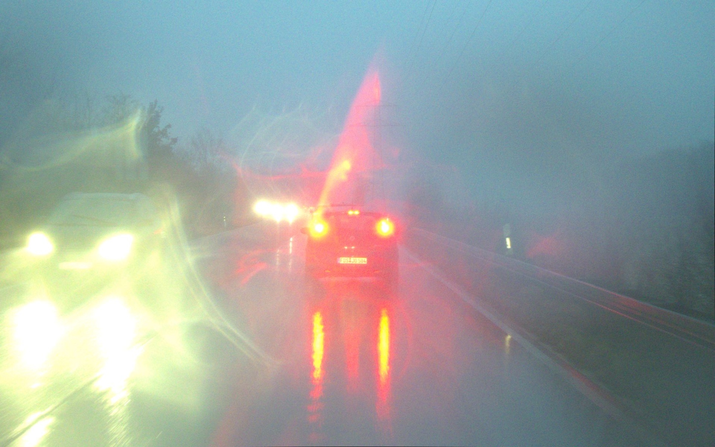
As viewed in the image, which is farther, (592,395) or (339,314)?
(339,314)

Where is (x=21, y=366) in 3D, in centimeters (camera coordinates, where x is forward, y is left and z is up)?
(1172, 307, -135)

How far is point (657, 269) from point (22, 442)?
681 cm

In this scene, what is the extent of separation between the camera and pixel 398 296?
21.5 meters

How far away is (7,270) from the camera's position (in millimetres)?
23634

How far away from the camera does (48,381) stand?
10660 millimetres

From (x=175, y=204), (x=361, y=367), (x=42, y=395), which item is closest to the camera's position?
(x=42, y=395)

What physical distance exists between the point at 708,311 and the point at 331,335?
454 inches

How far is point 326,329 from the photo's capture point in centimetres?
2140

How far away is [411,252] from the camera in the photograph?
71.1 ft

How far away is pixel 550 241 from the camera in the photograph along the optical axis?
22167mm

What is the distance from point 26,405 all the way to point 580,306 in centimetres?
911

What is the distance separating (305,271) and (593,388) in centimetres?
1147

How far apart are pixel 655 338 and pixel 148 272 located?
39.7ft

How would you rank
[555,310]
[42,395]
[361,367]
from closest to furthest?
[42,395], [555,310], [361,367]

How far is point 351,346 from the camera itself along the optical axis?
70.8 ft

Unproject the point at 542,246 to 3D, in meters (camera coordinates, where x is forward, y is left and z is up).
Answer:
(22.12, -3.24, -0.47)

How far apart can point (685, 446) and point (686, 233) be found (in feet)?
14.9

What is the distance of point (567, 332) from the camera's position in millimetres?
14640

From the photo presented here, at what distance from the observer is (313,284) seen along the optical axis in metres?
21.6

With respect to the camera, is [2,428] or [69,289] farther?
[69,289]

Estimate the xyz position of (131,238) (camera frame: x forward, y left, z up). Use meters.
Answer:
(22.92, 4.01, -0.35)
